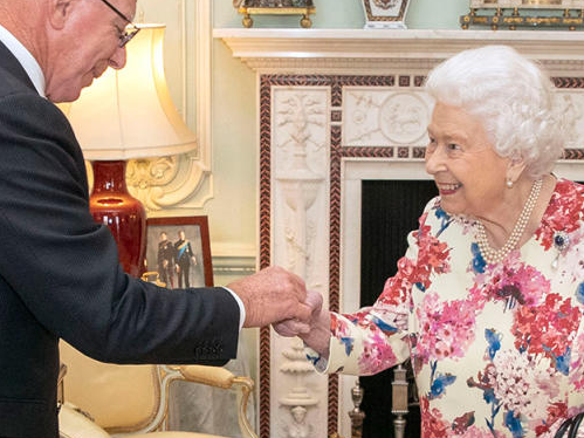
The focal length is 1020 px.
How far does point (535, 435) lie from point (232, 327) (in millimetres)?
671

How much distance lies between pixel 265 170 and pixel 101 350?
7.86 feet

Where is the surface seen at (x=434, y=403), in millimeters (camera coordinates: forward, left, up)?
(2105, -291, -376)

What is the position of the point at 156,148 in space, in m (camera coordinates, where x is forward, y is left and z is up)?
(3.46, 0.46, 0.24)

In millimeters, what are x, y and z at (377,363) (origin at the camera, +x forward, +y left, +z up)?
(2246, -186, -316)

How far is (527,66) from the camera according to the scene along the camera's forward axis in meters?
2.03

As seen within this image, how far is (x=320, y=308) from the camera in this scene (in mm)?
2178

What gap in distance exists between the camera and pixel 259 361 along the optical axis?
4.14 meters

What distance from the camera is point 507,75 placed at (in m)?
1.99

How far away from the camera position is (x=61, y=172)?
1554 millimetres

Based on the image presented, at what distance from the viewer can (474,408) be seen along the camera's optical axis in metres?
2.05

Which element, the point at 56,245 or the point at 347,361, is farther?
the point at 347,361

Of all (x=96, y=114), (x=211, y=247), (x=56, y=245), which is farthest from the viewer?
(x=211, y=247)

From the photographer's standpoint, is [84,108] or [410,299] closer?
[410,299]

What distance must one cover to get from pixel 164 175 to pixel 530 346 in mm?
2304

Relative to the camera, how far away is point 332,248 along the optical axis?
4023 mm

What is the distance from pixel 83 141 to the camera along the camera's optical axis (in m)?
3.43

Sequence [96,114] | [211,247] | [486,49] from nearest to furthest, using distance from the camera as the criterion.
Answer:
1. [486,49]
2. [96,114]
3. [211,247]

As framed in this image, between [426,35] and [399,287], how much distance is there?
169 cm

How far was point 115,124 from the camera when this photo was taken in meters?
3.44

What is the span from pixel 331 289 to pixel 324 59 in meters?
0.90

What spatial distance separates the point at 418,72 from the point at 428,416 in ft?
6.59

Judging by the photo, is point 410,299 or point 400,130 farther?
point 400,130
